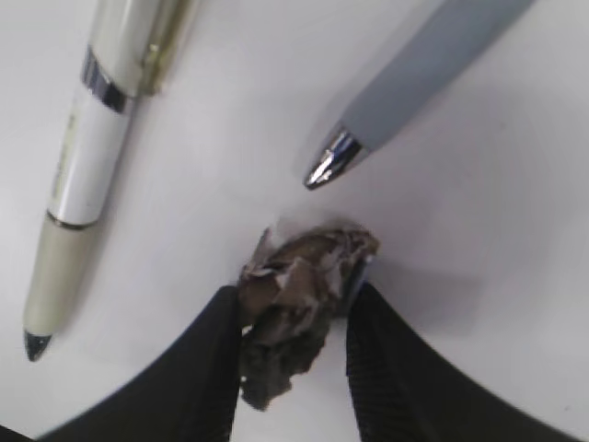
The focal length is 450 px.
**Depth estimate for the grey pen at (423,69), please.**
About 3.3 in

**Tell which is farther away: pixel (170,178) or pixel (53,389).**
Pixel (53,389)

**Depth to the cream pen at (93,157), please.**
About 3.9 in

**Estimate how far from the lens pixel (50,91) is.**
About 4.0 in

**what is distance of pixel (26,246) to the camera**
About 4.8 in

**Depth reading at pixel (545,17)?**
About 3.3 in

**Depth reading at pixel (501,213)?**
About 4.1 in

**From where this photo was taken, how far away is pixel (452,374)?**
About 3.0 in

